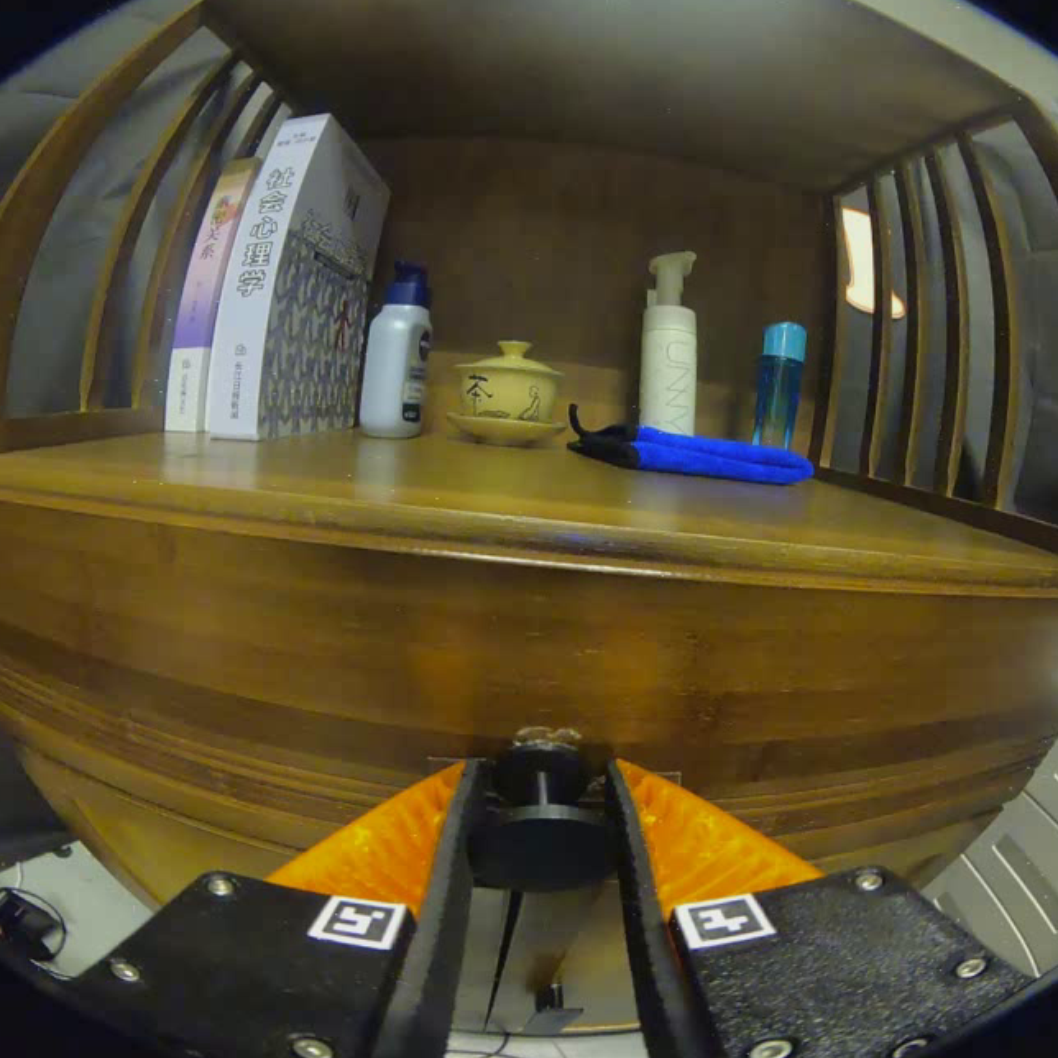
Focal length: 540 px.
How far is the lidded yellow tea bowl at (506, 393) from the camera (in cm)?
36.7
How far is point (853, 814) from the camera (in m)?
0.154
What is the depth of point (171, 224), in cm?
22.0
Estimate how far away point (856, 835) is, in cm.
15.5
